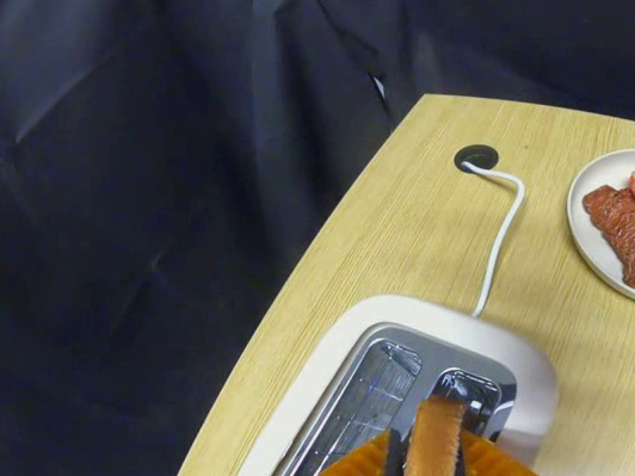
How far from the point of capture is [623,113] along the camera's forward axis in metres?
0.469

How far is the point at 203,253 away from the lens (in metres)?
0.755

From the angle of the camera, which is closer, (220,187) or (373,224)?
(373,224)

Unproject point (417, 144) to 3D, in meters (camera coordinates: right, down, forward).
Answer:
(0.130, -0.149, 0.513)

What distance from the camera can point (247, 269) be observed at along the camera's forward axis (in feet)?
2.722

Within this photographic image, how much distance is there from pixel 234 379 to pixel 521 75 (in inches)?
28.16

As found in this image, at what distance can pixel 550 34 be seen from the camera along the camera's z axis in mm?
463

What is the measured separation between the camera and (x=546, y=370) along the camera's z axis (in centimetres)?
13.4

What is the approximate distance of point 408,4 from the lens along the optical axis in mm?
625

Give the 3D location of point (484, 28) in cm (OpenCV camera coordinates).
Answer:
(25.4, -43.7, 55.4)

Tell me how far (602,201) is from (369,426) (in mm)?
328

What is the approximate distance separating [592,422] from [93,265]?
71.7cm

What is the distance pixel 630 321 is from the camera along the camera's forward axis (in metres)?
0.247

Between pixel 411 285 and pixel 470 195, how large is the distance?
0.142m

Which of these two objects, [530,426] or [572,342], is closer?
[530,426]

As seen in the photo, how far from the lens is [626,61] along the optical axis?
393mm

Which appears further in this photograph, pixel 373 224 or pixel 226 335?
pixel 226 335

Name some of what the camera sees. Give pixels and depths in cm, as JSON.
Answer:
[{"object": "bread slice", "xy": [433, 464], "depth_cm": 9.5}, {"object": "toaster", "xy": [415, 369], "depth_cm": 16.5}]
